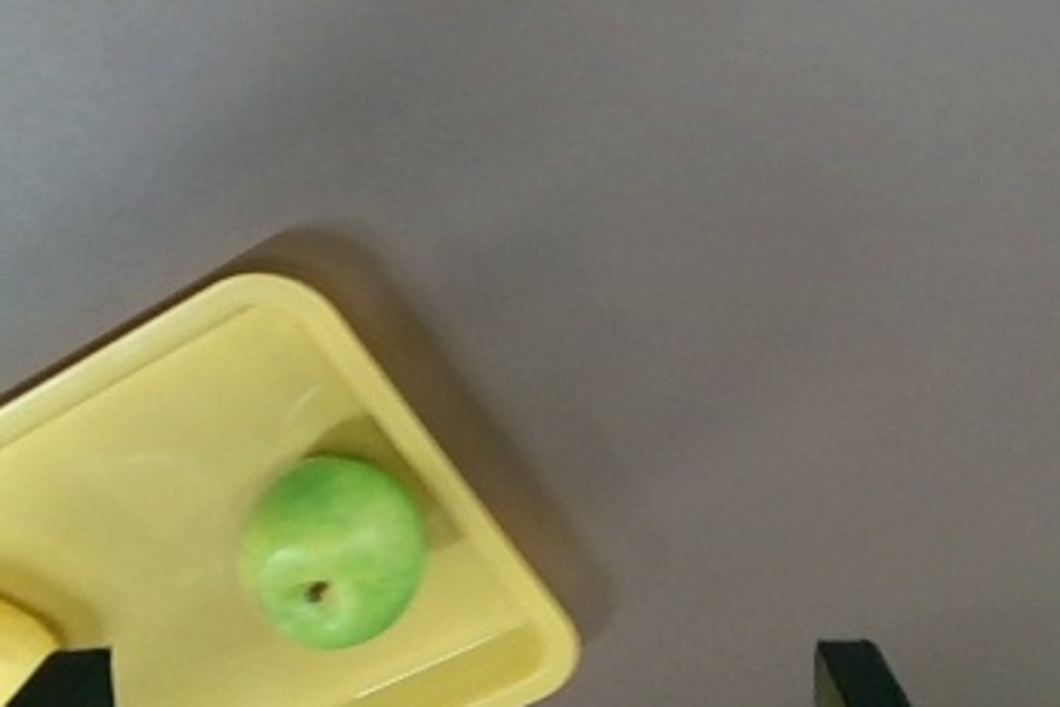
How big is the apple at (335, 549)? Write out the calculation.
Physical span ≈ 8.0 cm
Edges: (268, 617), (401, 485)
Apparent span = sqrt((401 - 268)^2 + (617 - 485)^2) = 187 px
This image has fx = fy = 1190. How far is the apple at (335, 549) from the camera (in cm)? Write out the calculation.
Distance = focal length * physical span / apparent span = 1190 * 8.0 / 187 = 50.9 cm
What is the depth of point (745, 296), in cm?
52.0
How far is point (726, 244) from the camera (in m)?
0.510
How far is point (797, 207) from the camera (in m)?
0.502
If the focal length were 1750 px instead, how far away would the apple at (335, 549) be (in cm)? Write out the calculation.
Distance = focal length * physical span / apparent span = 1750 * 8.0 / 187 = 74.9 cm
